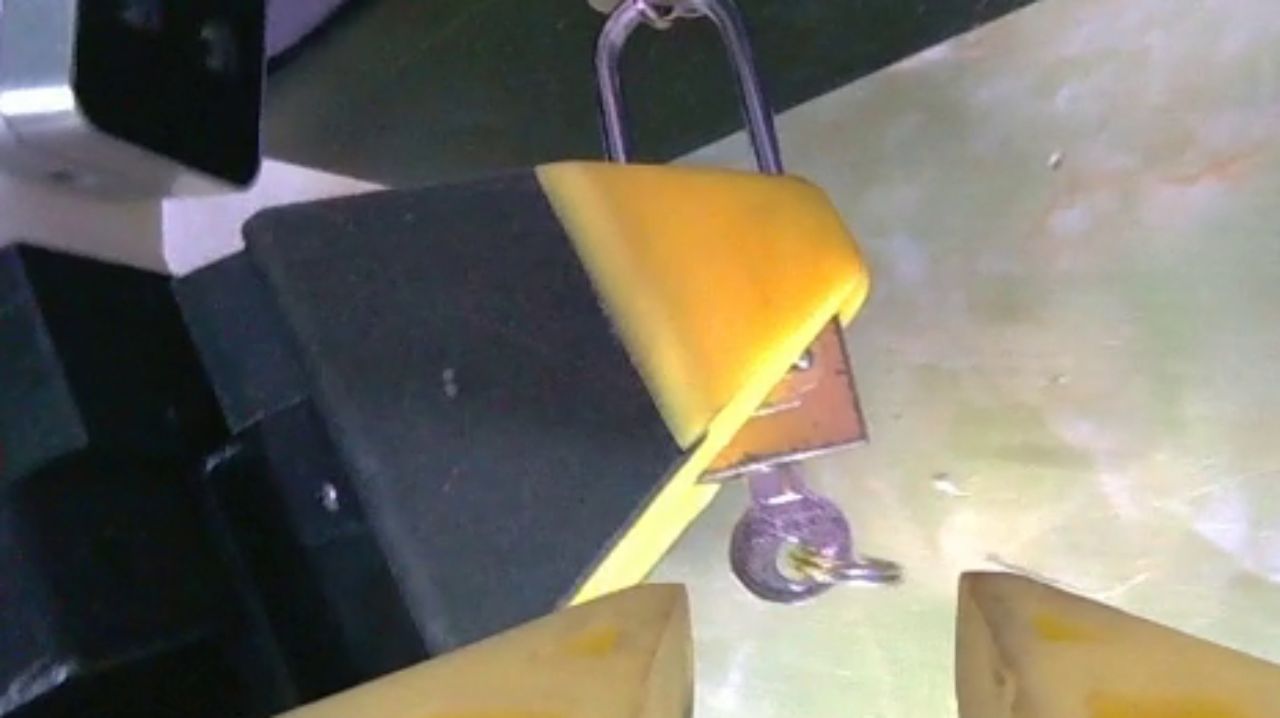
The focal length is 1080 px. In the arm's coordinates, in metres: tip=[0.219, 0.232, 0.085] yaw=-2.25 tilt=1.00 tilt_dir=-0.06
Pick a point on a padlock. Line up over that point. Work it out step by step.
Padlock: at (802, 389)
Spot straight below the gripper: (1197, 601)
Error right in the picture ≈ -0.026 m
Error up in the picture ≈ 0.028 m
Picture right, in the arm's axes = (cos(yaw), sin(yaw)) = (cos(-2.25), sin(-2.25)) = (-0.628, -0.778)
Picture up, in the arm's axes = (-sin(yaw), cos(yaw)) = (0.778, -0.628)
Move = error right · picture right + error up · picture up = -0.026 · (-0.628, -0.778) + 0.028 · (0.778, -0.628) = (0.038, 0.003) m
New position = tip + move = (0.219, 0.232) + (0.038, 0.003) = (0.257, 0.235) m
Distance to move = √(0.038² + 0.003²) = 0.038 m
Lined up already (within 0.02 m)? 0.038 ≥ 0.02, so no
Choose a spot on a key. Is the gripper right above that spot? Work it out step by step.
Key: at (802, 543)
Spot straight below the gripper: (1197, 601)
Error right in the picture ≈ -0.035 m
Error up in the picture ≈ 0.009 m
Picture right, in the arm's axes = (cos(yaw), sin(yaw)) = (cos(-2.25), sin(-2.25)) = (-0.628, -0.778)
Picture up, in the arm's axes = (-sin(yaw), cos(yaw)) = (0.778, -0.628)
Move = error right · picture right + error up · picture up = -0.035 · (-0.628, -0.778) + 0.009 · (0.778, -0.628) = (0.029, 0.022) m
New position = tip + move = (0.219, 0.232) + (0.029, 0.022) = (0.248, 0.254) m
Distance to move = √(0.029² + 0.022²) = 0.036 m
Lined up (within 0.02 m)? 0.036 ≥ 0.02, so no
